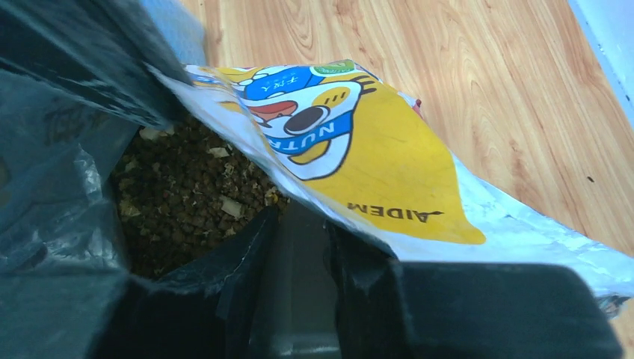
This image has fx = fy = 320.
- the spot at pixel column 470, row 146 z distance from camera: 36.4 centimetres
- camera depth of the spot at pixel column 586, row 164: 34.9 centimetres
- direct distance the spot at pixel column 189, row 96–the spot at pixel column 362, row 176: 7.2 centimetres
